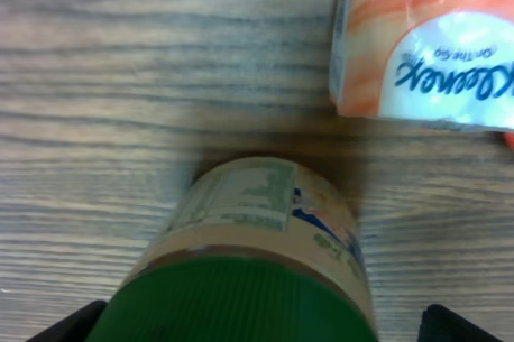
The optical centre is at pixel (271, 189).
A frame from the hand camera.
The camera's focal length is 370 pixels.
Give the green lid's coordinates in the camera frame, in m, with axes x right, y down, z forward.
(-0.008, 0.022, 0.060)
